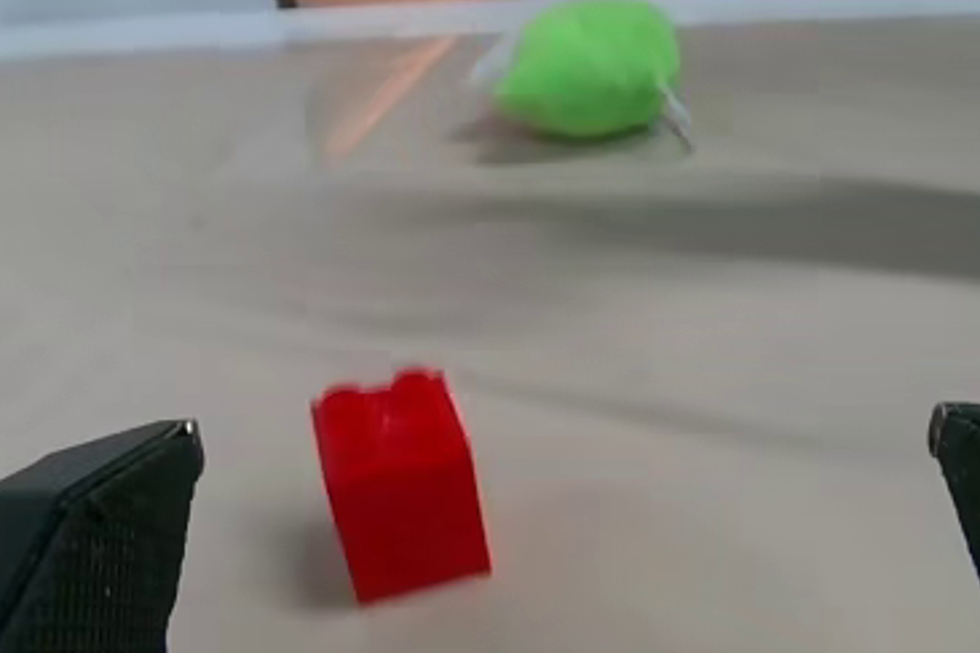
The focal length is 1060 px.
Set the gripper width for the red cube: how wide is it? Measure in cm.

about 3.0 cm

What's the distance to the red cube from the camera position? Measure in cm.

about 21.8 cm

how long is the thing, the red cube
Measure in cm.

about 4.5 cm

